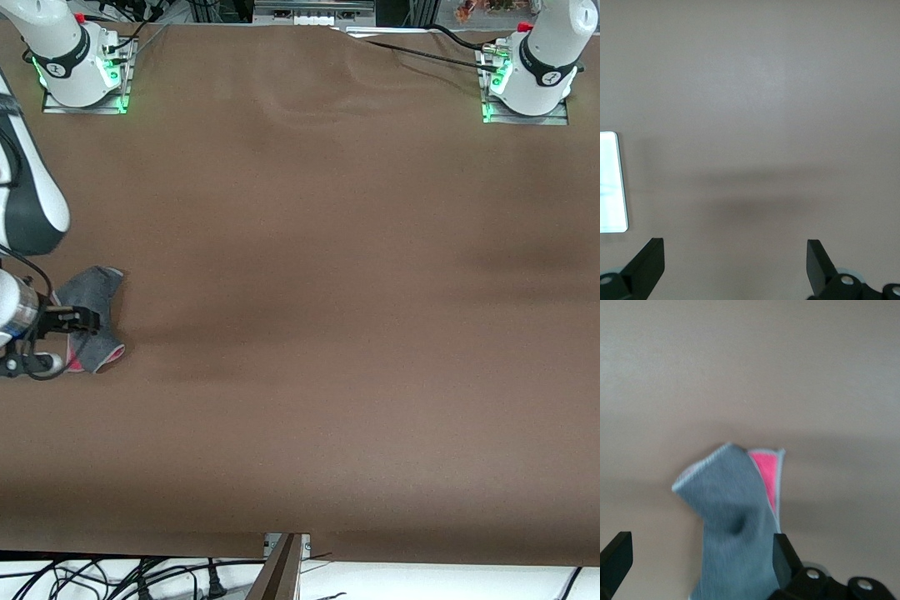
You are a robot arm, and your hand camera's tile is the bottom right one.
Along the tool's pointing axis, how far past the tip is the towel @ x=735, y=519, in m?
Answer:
About 0.095 m, forward only.
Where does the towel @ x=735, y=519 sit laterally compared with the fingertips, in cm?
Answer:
Roughly 2.7 cm to the right for the towel @ x=735, y=519.
